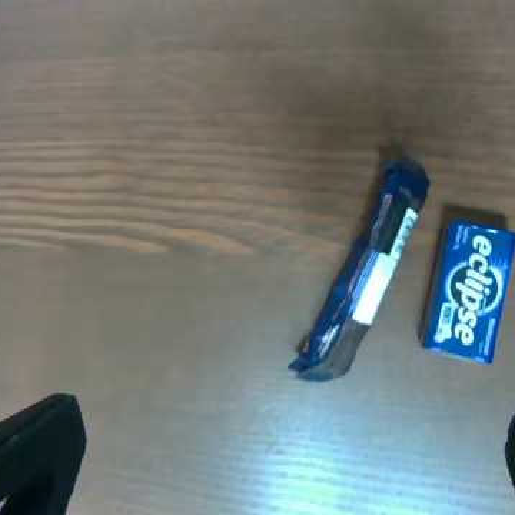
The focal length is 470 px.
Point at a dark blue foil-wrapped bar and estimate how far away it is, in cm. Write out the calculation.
Location: (324, 359)
Endpoints: (314, 380), (415, 162)
Size in the image = √((415 - 314)² + (380 - 162)²) = 240 px
Real size ≈ 14.6 cm
Depth = focal length × real size / size in the image = 470 × 14.6 / 240 = 28.6 cm
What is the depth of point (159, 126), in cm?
32.8
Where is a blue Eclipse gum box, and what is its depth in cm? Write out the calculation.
Location: (464, 312)
Endpoints: (455, 355), (481, 226)
Size in the image = √((481 - 455)² + (355 - 226)²) = 132 px
Real size ≈ 7.5 cm
Depth = focal length × real size / size in the image = 470 × 7.5 / 132 = 26.7 cm
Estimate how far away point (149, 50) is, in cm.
33.6
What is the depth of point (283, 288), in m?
0.304
